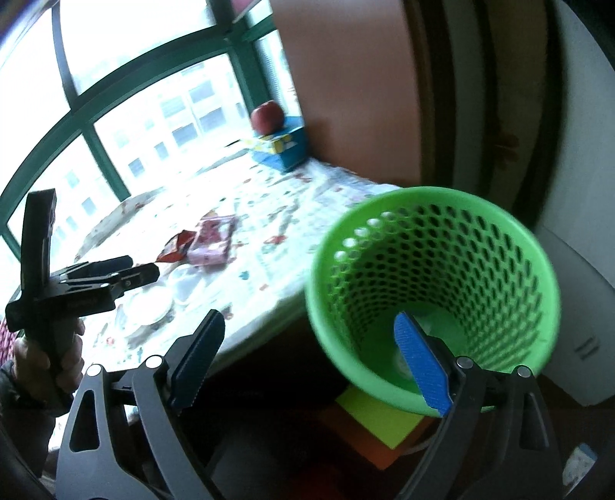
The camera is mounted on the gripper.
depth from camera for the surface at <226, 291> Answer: The surface at <226, 291> sits about 31.2 centimetres away.
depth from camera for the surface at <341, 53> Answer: The surface at <341, 53> sits about 26.8 centimetres away.
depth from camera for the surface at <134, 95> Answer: The surface at <134, 95> sits about 52.0 centimetres away.
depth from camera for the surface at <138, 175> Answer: The surface at <138, 175> sits about 68.2 centimetres away.
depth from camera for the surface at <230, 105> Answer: The surface at <230, 105> sits about 76.1 centimetres away.
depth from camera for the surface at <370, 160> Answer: The surface at <370, 160> sits about 38.2 centimetres away.
